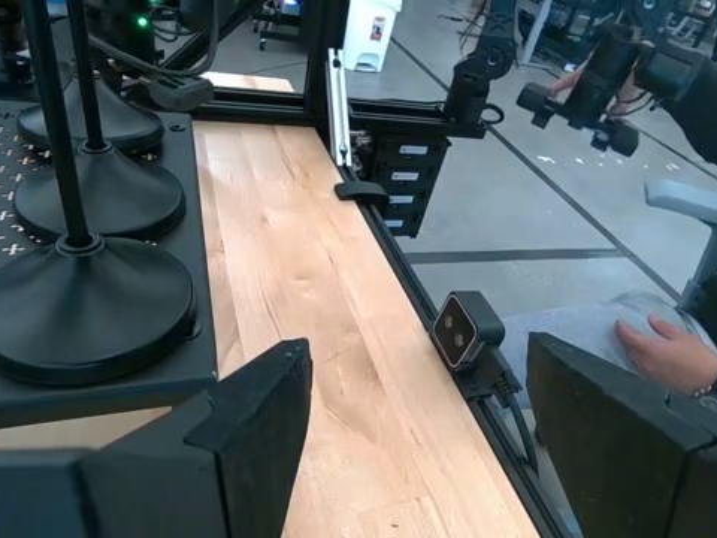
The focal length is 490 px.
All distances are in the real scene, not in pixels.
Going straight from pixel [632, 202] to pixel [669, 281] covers 0.830 m.
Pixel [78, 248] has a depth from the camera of 0.161 m.
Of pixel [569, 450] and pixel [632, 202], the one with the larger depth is pixel [632, 202].
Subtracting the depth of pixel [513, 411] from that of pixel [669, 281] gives 1.979 m.
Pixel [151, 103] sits 0.507 m from the camera.
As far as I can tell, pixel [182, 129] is 0.309 m from the camera.
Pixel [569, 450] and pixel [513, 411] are 0.267 m apart.
